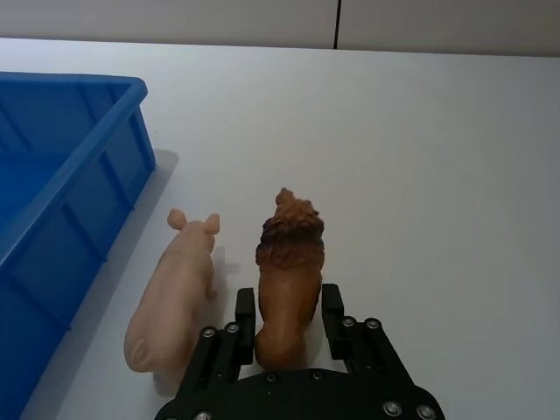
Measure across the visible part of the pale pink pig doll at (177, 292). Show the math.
Physical span ≈ 8.0 cm
Endpoints: (149, 371), (204, 222)
Span in the image = √((204 − 149)² + (371 − 222)²) = 159 px
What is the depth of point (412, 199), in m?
0.270
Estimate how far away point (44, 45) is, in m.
0.476
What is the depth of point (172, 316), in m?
0.149
